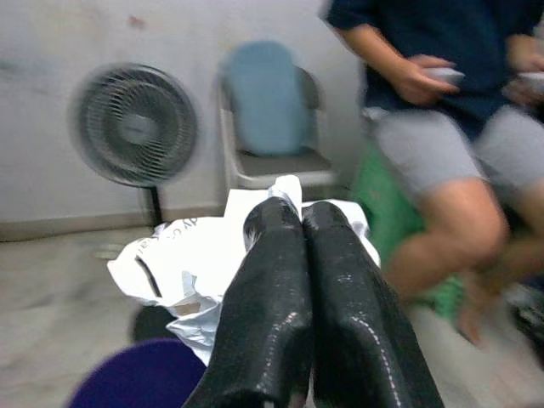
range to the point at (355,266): 6.5 centimetres
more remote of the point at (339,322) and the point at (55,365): the point at (55,365)
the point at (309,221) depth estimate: 8.8 centimetres
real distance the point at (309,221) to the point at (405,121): 80.8 centimetres
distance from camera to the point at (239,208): 12.7 centimetres
